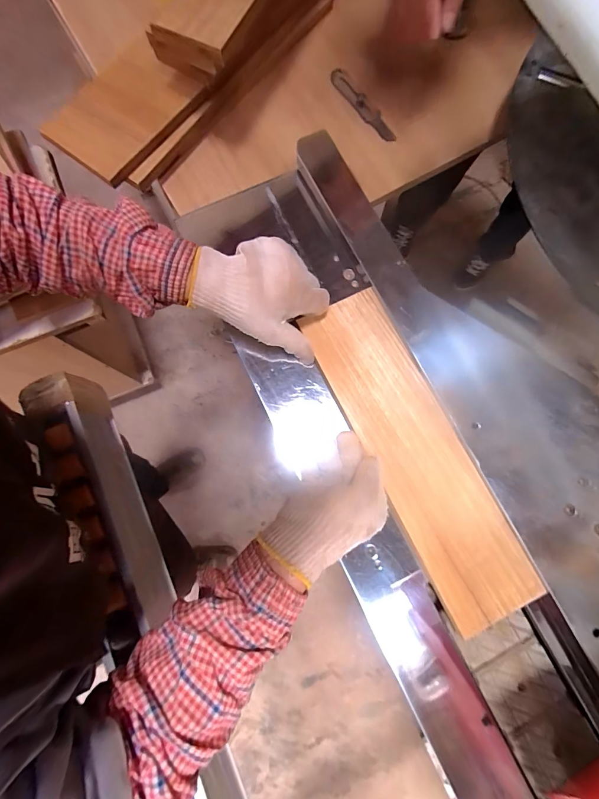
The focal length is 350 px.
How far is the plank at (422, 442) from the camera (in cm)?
38.2
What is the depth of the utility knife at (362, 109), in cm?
58.2
